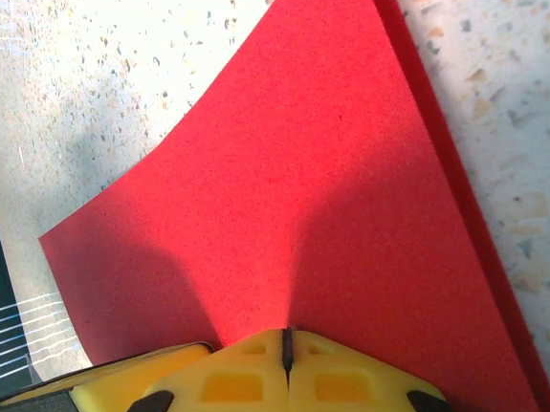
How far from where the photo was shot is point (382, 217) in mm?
67

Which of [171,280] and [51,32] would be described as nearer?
[171,280]

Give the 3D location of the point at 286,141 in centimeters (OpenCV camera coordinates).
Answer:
(0.3, -1.4, 8.1)

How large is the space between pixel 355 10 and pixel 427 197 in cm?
3.4

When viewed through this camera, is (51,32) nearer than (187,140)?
No

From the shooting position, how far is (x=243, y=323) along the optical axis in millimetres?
108

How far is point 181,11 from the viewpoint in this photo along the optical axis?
4.07 inches

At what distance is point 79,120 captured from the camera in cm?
18.6

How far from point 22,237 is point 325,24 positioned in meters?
0.444

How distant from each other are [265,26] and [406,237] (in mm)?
52

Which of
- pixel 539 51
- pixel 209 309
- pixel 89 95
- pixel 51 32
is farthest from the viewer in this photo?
pixel 51 32

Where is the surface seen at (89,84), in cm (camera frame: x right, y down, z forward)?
(-8.1, -5.3, 16.6)

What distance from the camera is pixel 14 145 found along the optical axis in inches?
12.97

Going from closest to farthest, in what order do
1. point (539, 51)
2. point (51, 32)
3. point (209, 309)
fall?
point (539, 51)
point (209, 309)
point (51, 32)

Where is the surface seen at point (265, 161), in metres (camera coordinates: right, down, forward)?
(-0.002, -0.010, 0.088)

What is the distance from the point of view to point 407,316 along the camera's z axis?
6.6 cm

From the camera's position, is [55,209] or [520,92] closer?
[520,92]

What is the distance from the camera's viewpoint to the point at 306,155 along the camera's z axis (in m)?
0.078

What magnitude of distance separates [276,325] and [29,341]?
63.1 centimetres

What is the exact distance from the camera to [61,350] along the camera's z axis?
36.8cm

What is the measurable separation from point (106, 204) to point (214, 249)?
8.4 centimetres

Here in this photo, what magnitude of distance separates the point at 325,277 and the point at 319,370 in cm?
1.9

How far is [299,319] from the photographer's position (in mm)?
89
